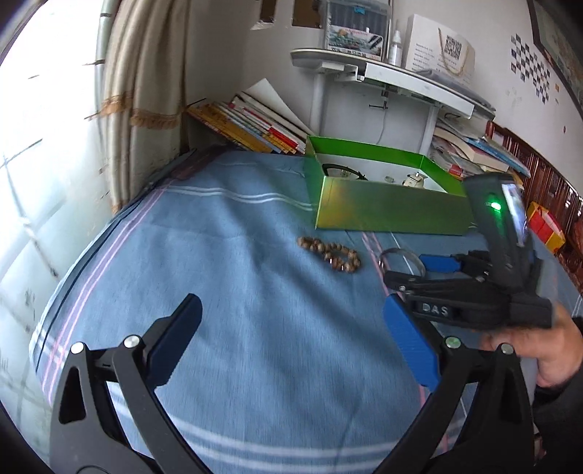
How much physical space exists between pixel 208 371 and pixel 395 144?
0.735 m

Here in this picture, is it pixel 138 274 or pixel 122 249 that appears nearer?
pixel 138 274

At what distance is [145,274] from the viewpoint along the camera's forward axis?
0.200 meters

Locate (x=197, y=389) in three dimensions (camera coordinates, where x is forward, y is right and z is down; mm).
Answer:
(123, -68, 115)

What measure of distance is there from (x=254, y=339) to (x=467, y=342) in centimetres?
21.2

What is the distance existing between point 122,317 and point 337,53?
0.453 meters

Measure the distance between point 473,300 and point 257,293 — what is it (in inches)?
6.98

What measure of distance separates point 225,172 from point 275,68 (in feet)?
1.172

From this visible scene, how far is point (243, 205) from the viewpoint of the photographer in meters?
0.317

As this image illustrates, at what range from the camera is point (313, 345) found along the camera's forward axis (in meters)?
0.163

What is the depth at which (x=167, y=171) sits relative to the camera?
37.1 centimetres

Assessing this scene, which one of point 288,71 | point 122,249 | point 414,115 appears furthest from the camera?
point 414,115

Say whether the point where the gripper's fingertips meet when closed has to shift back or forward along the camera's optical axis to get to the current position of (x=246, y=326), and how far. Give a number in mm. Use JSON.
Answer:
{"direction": "forward", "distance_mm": 42}

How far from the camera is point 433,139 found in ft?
1.733

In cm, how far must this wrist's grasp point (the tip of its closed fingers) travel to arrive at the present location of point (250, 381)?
8.0

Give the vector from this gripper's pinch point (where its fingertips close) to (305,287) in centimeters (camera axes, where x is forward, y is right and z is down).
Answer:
(7.9, 1.4, 1.9)

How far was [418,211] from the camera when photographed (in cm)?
27.4

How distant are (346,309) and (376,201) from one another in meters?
0.140

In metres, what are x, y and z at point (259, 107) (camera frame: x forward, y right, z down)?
(0.421, -0.067, -0.263)

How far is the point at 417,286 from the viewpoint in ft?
0.525

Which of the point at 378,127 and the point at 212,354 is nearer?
the point at 212,354

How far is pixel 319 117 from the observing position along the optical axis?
526 millimetres

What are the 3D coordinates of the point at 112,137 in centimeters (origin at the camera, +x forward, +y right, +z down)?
(22.8, -26.0, -13.7)

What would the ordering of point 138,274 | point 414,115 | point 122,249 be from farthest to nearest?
point 414,115, point 122,249, point 138,274

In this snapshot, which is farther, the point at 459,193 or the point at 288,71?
the point at 288,71

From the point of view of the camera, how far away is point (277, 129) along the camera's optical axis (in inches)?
18.44

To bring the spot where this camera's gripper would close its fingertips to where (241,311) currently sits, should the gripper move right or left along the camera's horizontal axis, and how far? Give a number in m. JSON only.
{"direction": "left", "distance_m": 0.043}
